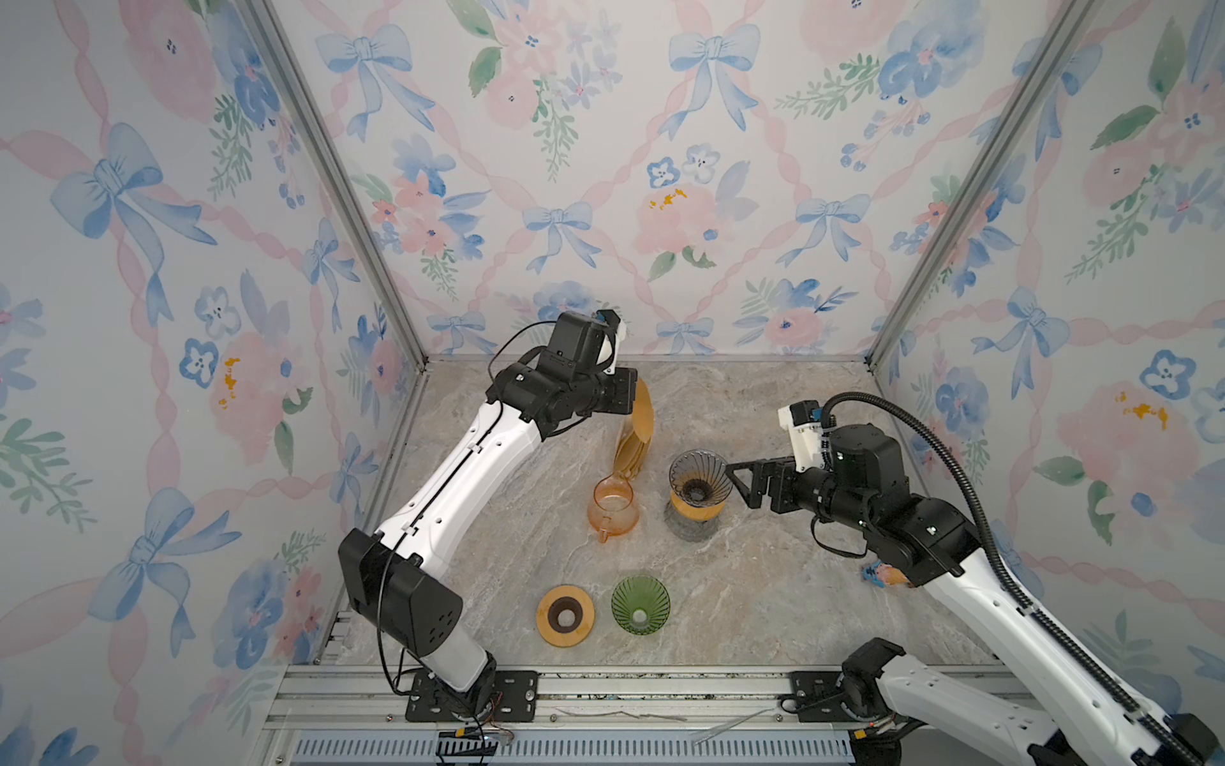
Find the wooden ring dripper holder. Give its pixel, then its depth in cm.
(711, 511), 85.7 cm
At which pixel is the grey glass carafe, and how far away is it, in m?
(689, 530), 0.899 m
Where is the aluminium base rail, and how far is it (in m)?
(693, 717), 0.745 m
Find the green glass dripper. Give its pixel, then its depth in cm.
(641, 605), 85.7 cm
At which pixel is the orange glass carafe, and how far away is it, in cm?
(614, 507), 97.8 cm
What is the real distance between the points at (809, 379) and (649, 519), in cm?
57.9
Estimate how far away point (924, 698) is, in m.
0.583
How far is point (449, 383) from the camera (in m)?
1.194
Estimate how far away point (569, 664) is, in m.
0.791
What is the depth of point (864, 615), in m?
0.845
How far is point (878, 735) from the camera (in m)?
0.727
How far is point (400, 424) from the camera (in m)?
1.168
